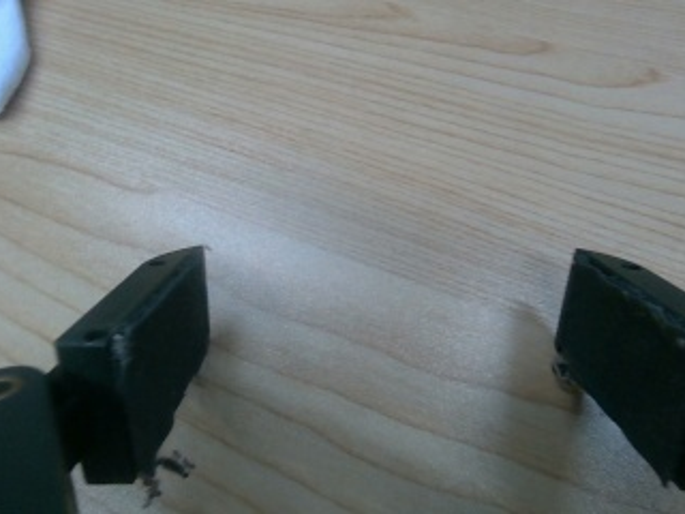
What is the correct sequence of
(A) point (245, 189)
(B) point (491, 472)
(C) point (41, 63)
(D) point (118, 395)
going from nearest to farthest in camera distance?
(D) point (118, 395) < (B) point (491, 472) < (A) point (245, 189) < (C) point (41, 63)

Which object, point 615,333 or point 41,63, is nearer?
point 615,333

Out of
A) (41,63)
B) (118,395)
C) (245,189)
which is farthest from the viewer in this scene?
(41,63)

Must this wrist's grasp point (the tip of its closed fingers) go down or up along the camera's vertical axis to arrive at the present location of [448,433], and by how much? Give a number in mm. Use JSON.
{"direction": "down", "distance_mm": 29}

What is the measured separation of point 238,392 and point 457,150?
84mm

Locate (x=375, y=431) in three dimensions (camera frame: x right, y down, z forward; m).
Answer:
(0.007, 0.035, 0.094)

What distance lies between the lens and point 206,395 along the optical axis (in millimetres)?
97

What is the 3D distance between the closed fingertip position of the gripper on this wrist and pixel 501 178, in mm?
46

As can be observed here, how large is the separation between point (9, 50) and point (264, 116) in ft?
0.262

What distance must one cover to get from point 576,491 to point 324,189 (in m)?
0.086

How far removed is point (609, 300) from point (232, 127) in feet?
0.339

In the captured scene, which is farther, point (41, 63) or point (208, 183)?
point (41, 63)

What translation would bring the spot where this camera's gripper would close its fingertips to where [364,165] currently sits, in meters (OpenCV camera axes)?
(-0.002, -0.031, 0.013)

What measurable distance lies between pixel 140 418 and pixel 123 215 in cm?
6.8

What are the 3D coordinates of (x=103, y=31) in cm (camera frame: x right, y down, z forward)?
(-7.9, -7.5, 15.2)

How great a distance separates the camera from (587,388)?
87 millimetres

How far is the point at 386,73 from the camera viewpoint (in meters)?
0.143

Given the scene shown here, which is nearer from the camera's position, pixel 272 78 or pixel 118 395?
pixel 118 395

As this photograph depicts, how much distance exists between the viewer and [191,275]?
0.279 ft

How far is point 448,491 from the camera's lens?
0.089 meters

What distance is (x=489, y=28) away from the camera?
0.153 metres

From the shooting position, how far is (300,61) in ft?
0.476

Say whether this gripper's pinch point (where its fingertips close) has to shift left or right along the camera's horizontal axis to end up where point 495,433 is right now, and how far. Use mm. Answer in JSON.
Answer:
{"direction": "right", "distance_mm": 23}

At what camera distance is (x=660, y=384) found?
0.217 ft

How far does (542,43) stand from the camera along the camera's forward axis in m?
0.149

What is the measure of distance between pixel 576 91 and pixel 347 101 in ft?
0.226

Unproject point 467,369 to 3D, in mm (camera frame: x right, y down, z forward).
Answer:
(27, 24, 100)
